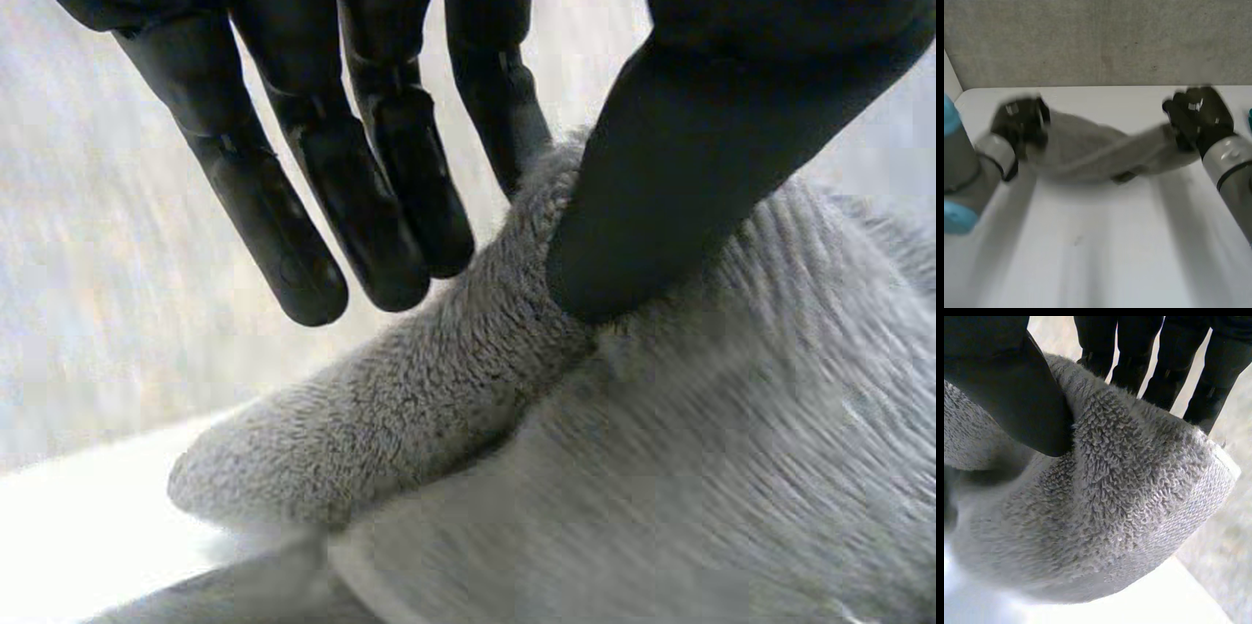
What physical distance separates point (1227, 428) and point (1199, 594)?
407 mm

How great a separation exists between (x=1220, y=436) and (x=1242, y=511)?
0.18m

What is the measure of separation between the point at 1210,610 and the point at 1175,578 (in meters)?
0.12

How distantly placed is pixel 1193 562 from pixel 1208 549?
51 mm

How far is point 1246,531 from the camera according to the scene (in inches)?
22.98

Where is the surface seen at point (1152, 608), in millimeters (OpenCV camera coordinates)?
(91, 232, 420)

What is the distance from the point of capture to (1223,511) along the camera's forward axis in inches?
23.66

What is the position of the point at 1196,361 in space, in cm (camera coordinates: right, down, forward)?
(24.2, -26.6, 60.8)

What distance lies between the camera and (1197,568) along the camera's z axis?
0.63 meters

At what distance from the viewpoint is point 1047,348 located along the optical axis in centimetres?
77.6

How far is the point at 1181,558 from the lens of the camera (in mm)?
645

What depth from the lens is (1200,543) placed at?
2.053 feet

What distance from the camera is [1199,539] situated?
0.63m

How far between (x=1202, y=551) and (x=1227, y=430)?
301 mm

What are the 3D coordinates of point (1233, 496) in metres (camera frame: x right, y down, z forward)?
(0.321, 0.063, 0.592)

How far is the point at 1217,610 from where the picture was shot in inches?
24.15

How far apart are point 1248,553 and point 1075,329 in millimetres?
754

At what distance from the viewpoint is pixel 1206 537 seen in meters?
0.62
